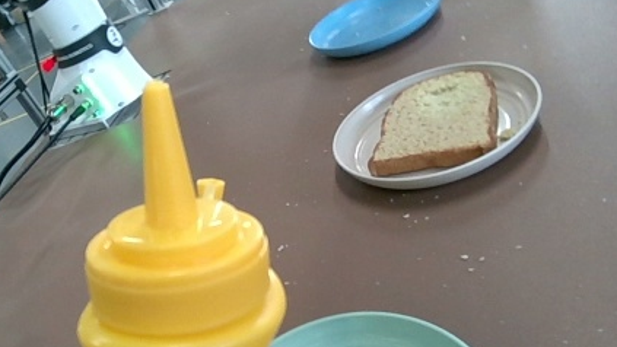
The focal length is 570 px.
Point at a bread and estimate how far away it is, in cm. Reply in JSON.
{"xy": [438, 123], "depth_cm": 54.5}
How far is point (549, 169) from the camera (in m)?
0.463
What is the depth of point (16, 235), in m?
0.826
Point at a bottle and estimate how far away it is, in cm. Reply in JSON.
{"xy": [183, 318], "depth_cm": 10.5}
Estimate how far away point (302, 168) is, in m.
0.632
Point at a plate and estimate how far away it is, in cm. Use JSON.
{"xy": [520, 89], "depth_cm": 53.9}
